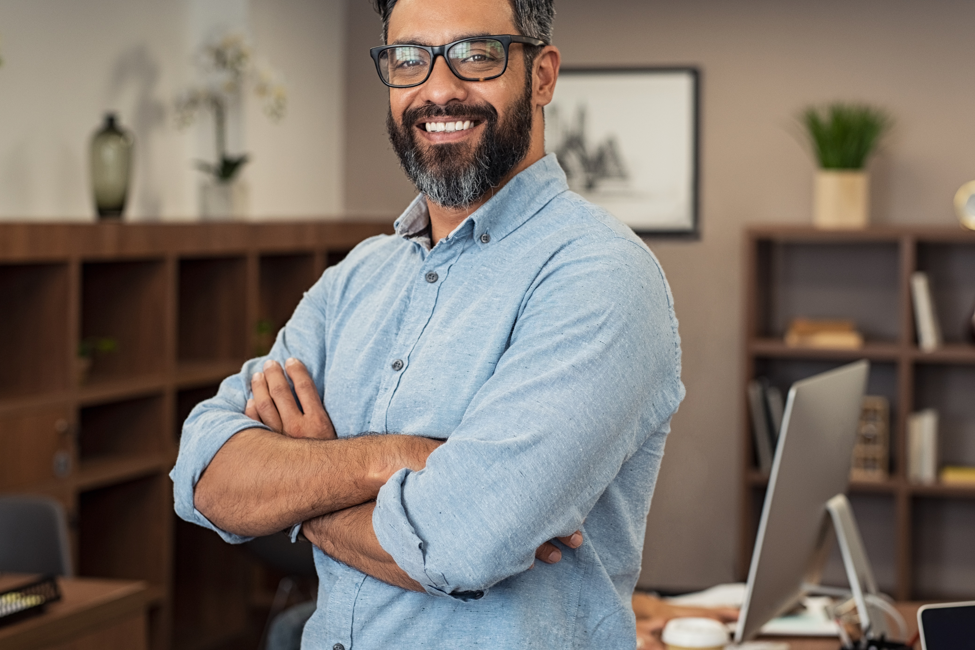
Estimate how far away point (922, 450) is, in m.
5.164
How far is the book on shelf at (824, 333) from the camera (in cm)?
527.3
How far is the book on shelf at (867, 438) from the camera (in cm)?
522.7
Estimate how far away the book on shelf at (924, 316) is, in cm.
514.8
